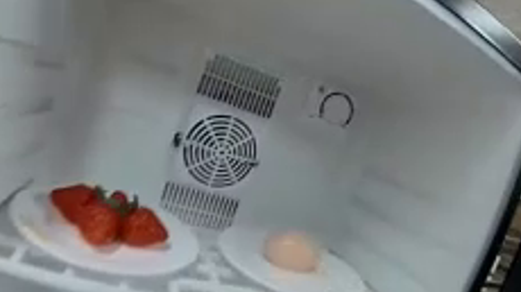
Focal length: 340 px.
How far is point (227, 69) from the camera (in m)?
0.356
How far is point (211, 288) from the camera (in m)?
0.236
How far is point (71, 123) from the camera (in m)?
0.308
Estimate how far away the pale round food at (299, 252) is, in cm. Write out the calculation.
True span ≈ 5.6 cm
Opposite edges: (263, 252), (320, 252)
Apparent span = 320 − 263 = 57 px
Depth = focal length × true span / apparent span = 340 × 5.6 / 57 = 33.4 cm
